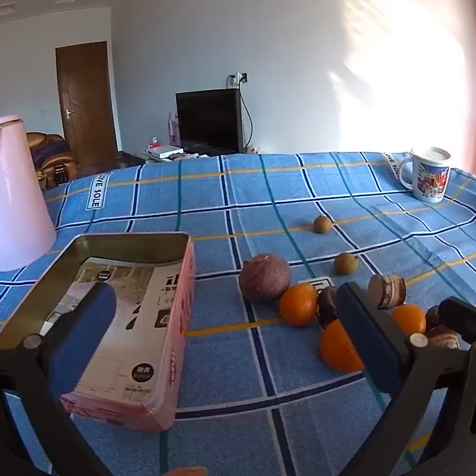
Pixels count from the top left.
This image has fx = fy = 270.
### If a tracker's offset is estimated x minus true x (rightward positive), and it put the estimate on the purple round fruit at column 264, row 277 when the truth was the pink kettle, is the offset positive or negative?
positive

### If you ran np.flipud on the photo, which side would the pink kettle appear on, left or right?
left

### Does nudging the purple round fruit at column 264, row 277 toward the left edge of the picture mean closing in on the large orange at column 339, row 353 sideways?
no

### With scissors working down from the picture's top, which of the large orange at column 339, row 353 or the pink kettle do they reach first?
the pink kettle

